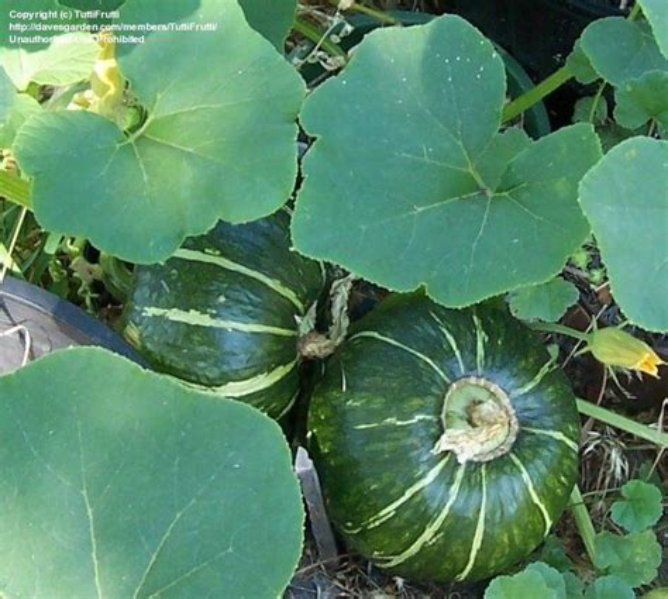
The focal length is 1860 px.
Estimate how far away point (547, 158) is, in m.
1.01
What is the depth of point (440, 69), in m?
1.01
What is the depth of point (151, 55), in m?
0.98
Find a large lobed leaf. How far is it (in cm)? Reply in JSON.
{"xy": [437, 171], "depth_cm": 100.6}
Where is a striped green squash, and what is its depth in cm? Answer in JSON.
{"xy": [444, 439], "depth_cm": 103.9}
